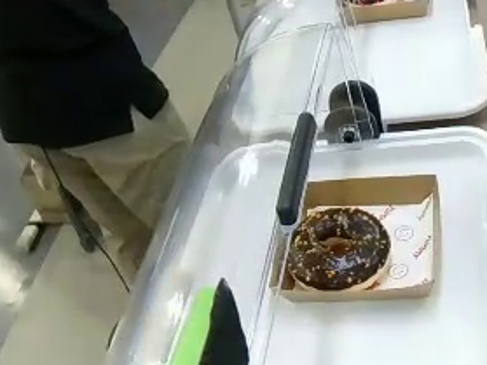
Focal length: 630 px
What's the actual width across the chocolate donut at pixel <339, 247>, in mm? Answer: 90
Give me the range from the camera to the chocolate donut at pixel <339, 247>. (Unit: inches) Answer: 22
